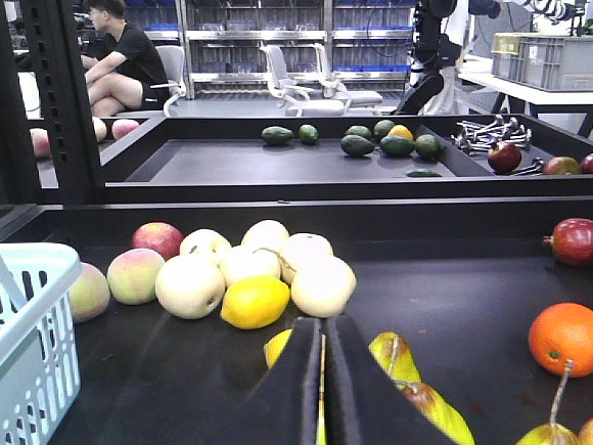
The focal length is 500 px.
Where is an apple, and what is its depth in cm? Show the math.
Location: (132, 271)
Edges: (125, 303), (141, 248)
Span in the image = √((141 - 125)² + (303 - 248)²) = 57 px
Real span ≈ 7.8 cm
Depth = focal length · real span / span in the image = 500 · 7.8 / 57 = 68.4 cm
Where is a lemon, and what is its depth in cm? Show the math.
Location: (257, 299)
Edges: (228, 288), (280, 314)
Span in the image = √((280 - 228)² + (314 - 288)²) = 58 px
Real span ≈ 7.3 cm
Depth = focal length · real span / span in the image = 500 · 7.3 / 58 = 62.9 cm
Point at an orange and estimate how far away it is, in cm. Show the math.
Location: (568, 331)
Edges: (552, 372), (585, 307)
Span in the image = √((585 - 552)² + (372 - 307)²) = 73 px
Real span ≈ 7.9 cm
Depth = focal length · real span / span in the image = 500 · 7.9 / 73 = 54.1 cm
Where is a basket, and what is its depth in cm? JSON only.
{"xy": [37, 368], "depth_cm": 42.8}
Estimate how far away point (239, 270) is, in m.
0.67
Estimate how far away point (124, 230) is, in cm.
87.0
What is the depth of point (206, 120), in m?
1.61
